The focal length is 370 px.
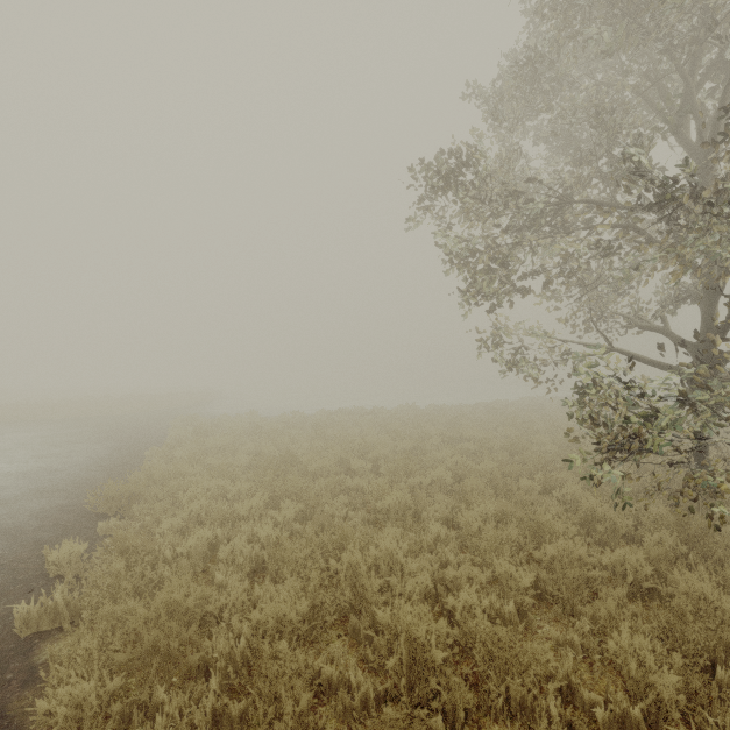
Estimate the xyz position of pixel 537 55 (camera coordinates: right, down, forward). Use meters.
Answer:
(3.50, -6.28, 7.60)

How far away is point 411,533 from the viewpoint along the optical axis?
5.50m

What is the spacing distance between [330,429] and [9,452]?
10.8m

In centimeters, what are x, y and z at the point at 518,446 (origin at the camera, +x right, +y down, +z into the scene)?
(426, 227, 1025)

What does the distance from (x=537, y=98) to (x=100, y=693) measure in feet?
36.9

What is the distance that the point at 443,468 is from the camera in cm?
825

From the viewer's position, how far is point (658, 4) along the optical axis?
5793 mm

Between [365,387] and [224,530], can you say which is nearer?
[224,530]

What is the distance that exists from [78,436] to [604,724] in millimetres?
18648

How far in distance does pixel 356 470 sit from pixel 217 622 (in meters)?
4.97

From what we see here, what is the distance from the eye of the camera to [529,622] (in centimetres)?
399

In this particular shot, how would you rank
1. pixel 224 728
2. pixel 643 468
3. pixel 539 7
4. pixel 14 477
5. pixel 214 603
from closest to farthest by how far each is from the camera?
1. pixel 224 728
2. pixel 214 603
3. pixel 539 7
4. pixel 643 468
5. pixel 14 477

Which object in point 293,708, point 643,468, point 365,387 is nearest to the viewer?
point 293,708

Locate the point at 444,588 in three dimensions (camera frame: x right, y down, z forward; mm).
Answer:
(942, 2657, 4388)

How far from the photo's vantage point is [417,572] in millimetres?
4373

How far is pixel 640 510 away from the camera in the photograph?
6102mm

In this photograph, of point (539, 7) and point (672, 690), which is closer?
point (672, 690)

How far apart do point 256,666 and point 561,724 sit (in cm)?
224

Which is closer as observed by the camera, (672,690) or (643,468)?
(672,690)

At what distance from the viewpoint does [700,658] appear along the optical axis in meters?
3.35

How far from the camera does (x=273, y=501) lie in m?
7.17

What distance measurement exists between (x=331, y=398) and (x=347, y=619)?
32395 millimetres

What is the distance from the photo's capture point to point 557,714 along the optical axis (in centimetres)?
265
